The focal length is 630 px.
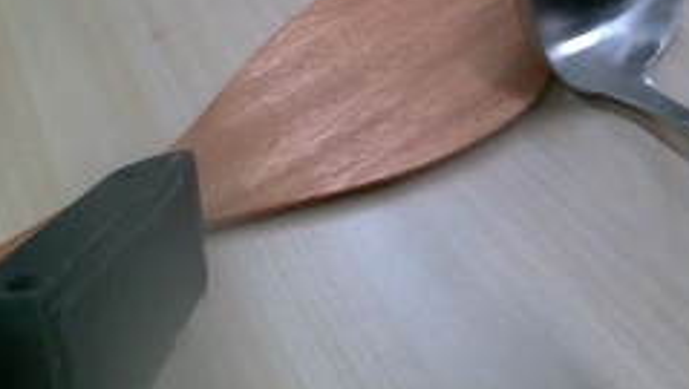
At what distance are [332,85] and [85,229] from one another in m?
0.116

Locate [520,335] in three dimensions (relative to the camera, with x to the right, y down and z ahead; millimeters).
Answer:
(42, 33, 148)

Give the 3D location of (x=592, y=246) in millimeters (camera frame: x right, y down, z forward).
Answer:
(64, 13, 157)

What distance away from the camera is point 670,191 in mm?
162

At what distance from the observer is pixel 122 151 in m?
0.189

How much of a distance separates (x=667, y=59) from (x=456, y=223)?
0.090 m

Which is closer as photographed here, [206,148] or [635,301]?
[635,301]

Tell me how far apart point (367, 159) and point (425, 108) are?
0.023 m

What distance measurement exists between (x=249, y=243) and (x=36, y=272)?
10.0cm

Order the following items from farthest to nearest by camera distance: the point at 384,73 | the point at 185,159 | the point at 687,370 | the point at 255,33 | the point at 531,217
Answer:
the point at 255,33 → the point at 384,73 → the point at 531,217 → the point at 687,370 → the point at 185,159

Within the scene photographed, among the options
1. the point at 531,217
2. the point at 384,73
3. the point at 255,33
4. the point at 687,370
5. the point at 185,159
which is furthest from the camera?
the point at 255,33

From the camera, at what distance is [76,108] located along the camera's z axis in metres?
0.199

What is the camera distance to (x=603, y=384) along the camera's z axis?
0.140 m

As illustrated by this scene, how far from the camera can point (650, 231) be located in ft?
0.514

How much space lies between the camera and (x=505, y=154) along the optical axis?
173 millimetres

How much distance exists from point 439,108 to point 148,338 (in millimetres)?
113

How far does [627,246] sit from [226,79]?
128 millimetres

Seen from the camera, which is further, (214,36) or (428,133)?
(214,36)

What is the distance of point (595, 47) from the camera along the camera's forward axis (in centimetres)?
17.7

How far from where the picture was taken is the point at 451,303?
154 millimetres

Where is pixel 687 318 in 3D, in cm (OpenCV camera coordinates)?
(8.2, 3.0, 14.5)

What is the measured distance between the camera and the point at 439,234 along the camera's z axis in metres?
0.163

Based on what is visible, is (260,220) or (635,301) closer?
(635,301)
